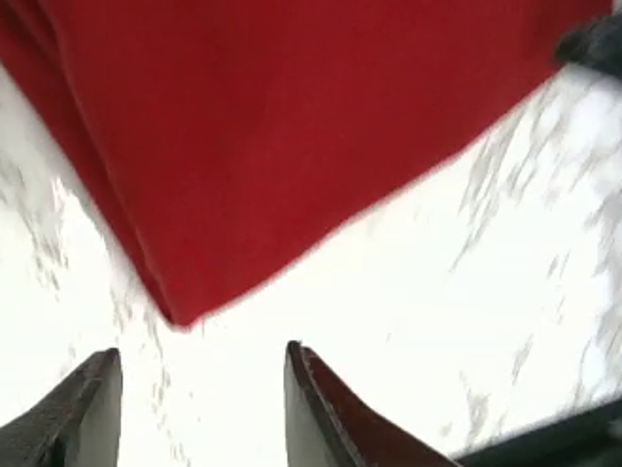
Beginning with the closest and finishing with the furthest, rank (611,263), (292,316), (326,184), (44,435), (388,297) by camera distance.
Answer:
(44,435) < (326,184) < (292,316) < (388,297) < (611,263)

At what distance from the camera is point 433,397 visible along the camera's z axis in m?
0.363

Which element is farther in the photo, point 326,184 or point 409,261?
point 409,261

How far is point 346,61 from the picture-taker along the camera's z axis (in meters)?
0.267

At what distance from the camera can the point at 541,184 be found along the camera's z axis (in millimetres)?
363

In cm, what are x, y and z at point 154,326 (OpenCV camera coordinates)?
(-5.8, 3.4, 26.8)

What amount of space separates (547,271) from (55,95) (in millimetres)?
259

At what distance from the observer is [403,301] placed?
0.334 meters

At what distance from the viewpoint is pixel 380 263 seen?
1.053 ft

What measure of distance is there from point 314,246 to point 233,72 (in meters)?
0.082

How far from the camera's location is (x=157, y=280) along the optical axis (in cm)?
25.7

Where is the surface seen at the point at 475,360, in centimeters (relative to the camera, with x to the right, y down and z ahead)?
(7.9, 6.2, 37.2)

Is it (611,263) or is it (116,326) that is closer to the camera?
(116,326)

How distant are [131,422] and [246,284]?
0.068m

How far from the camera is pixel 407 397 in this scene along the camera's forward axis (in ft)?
1.156

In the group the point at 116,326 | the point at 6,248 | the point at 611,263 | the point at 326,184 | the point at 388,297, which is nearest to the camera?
the point at 6,248

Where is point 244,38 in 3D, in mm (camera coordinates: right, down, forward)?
(-22, -63, 242)

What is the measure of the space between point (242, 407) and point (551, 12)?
0.201m

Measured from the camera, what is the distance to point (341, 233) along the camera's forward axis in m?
0.305

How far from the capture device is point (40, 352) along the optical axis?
0.245 m

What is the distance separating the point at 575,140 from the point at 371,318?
5.22 inches

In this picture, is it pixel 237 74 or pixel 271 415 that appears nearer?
pixel 237 74
